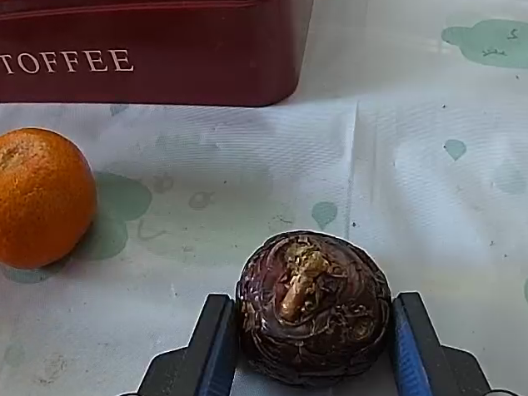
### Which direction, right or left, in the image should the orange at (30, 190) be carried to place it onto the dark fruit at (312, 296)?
right

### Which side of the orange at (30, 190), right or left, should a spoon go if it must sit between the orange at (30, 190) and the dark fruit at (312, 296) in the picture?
right

